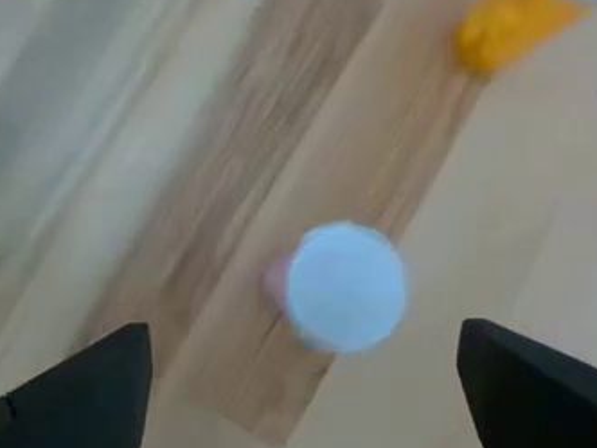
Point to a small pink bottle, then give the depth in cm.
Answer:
(340, 285), 12.7 cm

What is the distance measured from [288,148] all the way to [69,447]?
137mm

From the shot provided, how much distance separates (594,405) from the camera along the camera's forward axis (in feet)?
0.24

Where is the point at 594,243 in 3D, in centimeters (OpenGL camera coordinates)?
(10.2, -0.7, -21.0)

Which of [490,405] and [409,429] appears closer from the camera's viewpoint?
[490,405]

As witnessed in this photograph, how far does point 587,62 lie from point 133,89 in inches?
6.18

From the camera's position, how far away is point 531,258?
0.20m

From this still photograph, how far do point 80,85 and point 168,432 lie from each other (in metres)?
0.11

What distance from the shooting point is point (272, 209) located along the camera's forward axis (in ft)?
0.62

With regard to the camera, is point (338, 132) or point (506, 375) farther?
point (338, 132)

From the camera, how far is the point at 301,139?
0.19 m

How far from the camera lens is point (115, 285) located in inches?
6.99

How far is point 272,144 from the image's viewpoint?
190 millimetres

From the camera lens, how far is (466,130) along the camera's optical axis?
0.20 meters

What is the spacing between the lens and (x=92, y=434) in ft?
0.24

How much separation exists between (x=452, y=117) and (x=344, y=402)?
0.10 meters

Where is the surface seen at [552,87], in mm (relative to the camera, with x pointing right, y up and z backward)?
(88, 47, -211)

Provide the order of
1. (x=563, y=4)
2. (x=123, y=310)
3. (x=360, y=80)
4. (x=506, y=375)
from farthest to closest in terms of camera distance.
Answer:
(x=360, y=80)
(x=123, y=310)
(x=563, y=4)
(x=506, y=375)
